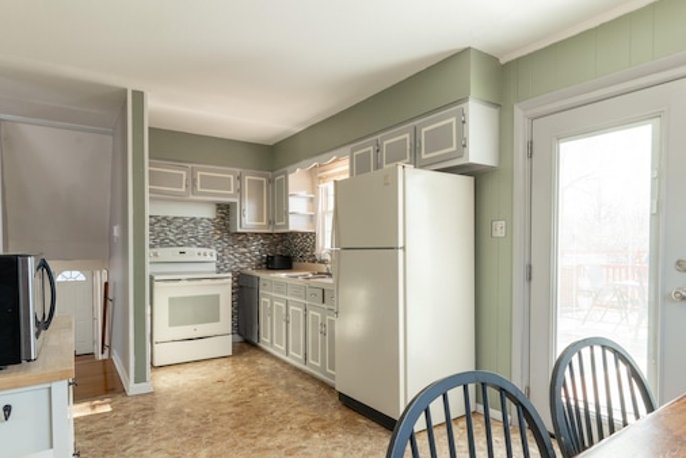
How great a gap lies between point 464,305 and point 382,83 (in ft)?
5.76

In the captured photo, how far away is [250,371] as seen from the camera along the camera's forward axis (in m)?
3.91

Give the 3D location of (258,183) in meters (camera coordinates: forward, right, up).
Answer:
(5.11, -0.99, 0.53)

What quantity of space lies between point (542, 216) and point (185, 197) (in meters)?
3.57

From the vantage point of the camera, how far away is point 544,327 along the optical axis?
2.52 m

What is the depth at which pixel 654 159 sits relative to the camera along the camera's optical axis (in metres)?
2.09

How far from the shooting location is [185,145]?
4.68 m

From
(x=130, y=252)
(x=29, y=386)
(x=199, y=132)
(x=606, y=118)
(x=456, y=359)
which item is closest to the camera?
(x=29, y=386)

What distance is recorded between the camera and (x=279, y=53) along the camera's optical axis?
2.83 metres

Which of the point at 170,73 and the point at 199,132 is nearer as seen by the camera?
the point at 170,73

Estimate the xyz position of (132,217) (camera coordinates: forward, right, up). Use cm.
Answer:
(341, -164, 8)

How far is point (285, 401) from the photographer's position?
3141 mm

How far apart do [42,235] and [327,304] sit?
123 inches

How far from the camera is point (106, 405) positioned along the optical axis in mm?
3123

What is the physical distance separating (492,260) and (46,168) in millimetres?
4219

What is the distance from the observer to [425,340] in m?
2.60

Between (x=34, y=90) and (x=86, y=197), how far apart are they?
134 cm

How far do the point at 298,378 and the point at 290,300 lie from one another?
0.73 m

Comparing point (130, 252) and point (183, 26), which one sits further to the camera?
point (130, 252)

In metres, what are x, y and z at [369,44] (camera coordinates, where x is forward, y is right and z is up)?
(2.67, 0.17, 1.13)

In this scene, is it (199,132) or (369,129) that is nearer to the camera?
(369,129)

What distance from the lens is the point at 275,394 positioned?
10.8 feet

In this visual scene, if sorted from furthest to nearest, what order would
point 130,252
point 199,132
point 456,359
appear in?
point 199,132
point 130,252
point 456,359
